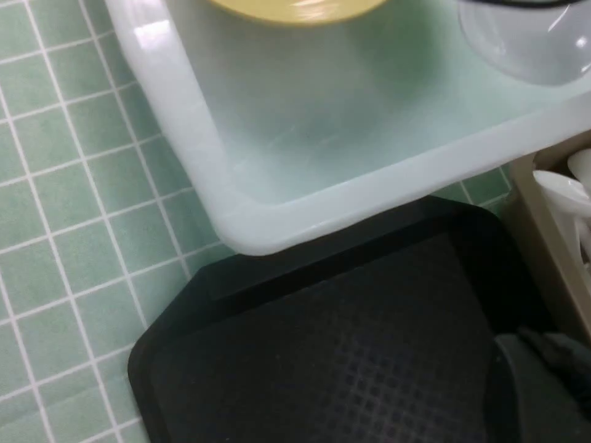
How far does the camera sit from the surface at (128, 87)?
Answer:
45.5 centimeters
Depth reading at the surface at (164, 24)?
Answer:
31.0 centimeters
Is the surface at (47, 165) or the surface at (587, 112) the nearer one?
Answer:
the surface at (587, 112)
